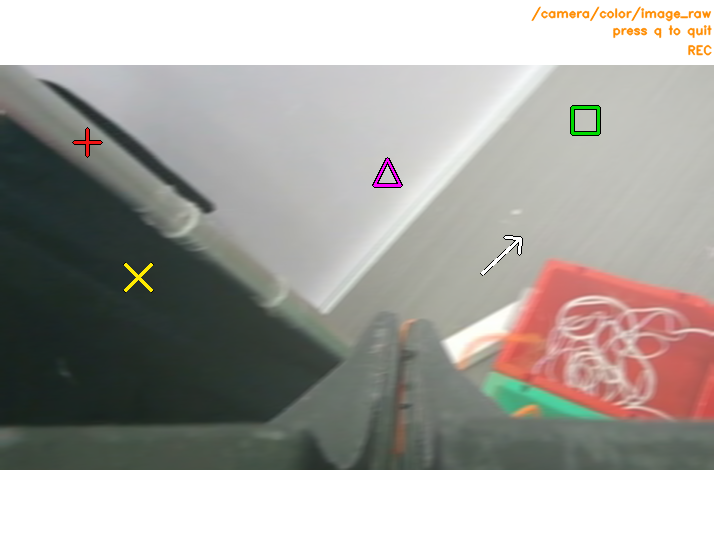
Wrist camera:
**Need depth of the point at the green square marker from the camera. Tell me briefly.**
72.8 cm from the camera.

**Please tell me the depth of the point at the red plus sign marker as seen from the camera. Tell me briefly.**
Estimated at 29.3 cm.

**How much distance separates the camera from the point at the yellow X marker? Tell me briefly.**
About 41.2 cm.

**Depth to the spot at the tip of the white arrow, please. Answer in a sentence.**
The camera is 68.4 cm from the spot at the tip of the white arrow.

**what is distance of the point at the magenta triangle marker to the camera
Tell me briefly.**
Estimated at 74.0 cm.

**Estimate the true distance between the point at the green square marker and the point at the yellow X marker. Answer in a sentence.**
That's roughly 55.3 cm.

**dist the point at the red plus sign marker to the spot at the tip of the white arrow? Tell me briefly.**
Best guess: 49.7 cm.

